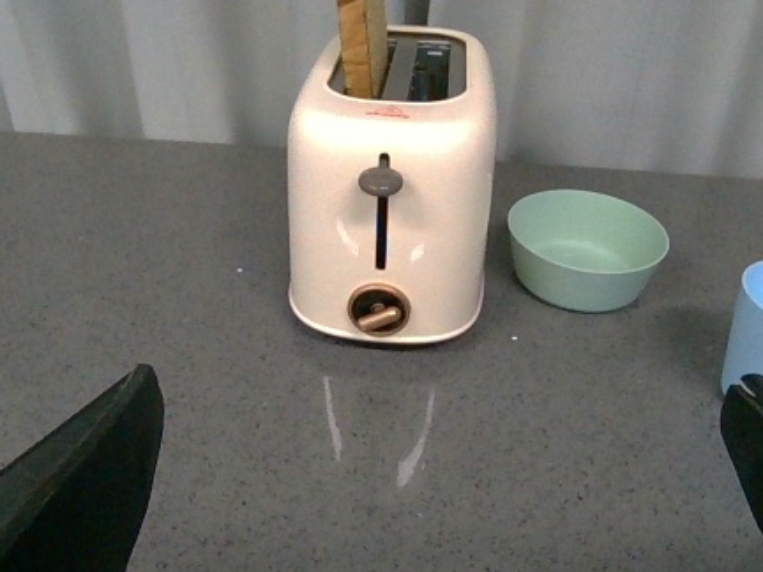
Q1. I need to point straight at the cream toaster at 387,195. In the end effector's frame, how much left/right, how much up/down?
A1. 0.001 m to the left and 0.097 m down.

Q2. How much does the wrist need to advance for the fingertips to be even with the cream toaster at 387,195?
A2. Approx. 0.266 m.

